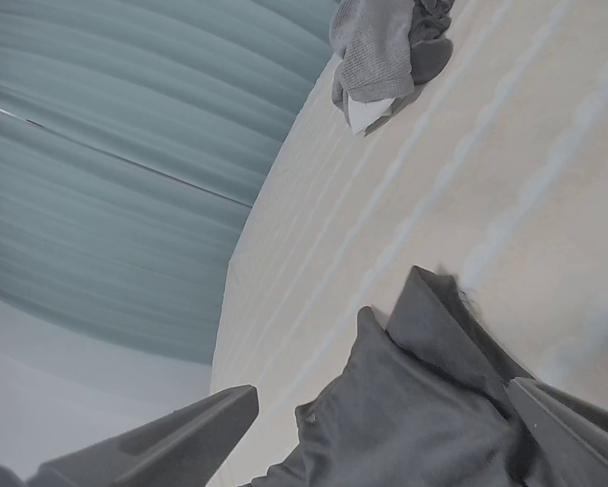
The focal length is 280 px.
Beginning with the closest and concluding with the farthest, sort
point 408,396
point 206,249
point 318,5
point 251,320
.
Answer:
point 408,396 < point 251,320 < point 318,5 < point 206,249

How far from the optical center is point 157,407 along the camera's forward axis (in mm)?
2009

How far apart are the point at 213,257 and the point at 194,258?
140mm

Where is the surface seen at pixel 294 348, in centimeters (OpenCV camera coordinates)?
(-1.7, 14.1, 36.6)

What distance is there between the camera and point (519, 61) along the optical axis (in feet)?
0.482

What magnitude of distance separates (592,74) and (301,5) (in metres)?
1.501

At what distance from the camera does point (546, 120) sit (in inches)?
4.69

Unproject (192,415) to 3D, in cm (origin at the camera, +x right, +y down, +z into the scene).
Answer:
(-3.3, 4.7, 7.0)

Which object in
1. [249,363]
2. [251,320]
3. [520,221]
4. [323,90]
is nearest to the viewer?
[520,221]

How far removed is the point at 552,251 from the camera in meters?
0.101

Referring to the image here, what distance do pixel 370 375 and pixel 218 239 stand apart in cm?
176.3

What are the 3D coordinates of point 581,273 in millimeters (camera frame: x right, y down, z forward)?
(124, 14, 84)

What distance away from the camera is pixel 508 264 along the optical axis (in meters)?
0.125

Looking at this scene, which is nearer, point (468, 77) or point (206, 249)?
point (468, 77)

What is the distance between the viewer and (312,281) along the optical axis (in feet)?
1.238

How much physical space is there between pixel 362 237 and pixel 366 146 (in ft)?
0.464

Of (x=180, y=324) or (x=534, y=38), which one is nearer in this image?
(x=534, y=38)

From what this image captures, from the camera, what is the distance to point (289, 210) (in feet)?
2.145

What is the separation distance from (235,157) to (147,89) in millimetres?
602

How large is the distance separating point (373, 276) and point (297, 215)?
0.344 meters

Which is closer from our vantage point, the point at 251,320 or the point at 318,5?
the point at 251,320

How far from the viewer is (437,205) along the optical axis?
0.193 meters

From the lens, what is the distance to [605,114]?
82 mm
